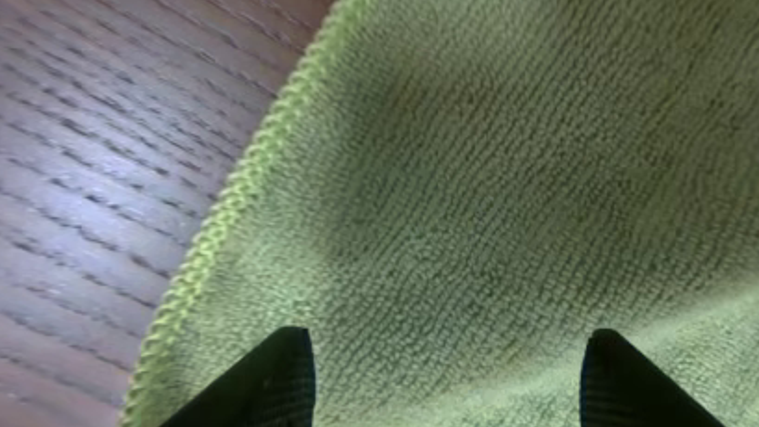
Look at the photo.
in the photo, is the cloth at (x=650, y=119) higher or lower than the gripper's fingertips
Higher.
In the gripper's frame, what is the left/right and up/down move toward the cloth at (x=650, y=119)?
Right by 4.3 centimetres; up by 2.4 centimetres.
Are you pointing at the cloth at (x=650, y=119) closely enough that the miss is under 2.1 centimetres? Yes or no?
No.
